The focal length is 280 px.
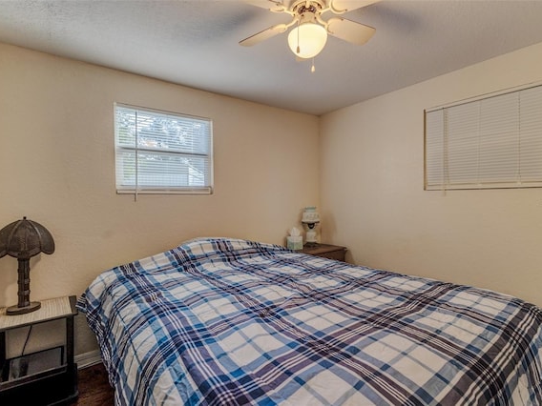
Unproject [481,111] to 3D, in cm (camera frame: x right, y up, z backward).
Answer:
(174, 76, -231)

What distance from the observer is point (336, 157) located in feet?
11.5

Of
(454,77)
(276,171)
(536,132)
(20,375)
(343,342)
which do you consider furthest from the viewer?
(276,171)

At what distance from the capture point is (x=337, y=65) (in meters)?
2.29

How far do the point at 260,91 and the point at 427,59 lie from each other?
149 cm

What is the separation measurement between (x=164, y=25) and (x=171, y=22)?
0.06 meters

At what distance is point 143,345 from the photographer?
1.15 m

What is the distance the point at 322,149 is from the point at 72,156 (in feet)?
8.99

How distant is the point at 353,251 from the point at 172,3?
9.52ft

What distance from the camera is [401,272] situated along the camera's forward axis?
2.86 metres

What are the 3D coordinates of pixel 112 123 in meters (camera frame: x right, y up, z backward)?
(-1.34, 0.67, -2.32)

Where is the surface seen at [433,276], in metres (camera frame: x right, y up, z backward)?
(1.53, -0.69, -2.60)

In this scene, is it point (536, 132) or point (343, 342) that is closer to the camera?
point (343, 342)

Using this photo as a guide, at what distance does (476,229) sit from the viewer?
232 centimetres

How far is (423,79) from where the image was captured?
2.59 meters

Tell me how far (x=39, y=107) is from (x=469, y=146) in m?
3.45

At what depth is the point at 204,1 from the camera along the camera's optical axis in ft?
5.04

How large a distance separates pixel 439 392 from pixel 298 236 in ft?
8.15

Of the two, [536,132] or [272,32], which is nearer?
[272,32]

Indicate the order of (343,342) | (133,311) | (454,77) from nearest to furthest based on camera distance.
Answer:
1. (343,342)
2. (133,311)
3. (454,77)

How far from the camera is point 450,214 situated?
2.49m

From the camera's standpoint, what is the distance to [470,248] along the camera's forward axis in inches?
92.8

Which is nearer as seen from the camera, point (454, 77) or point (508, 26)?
point (508, 26)
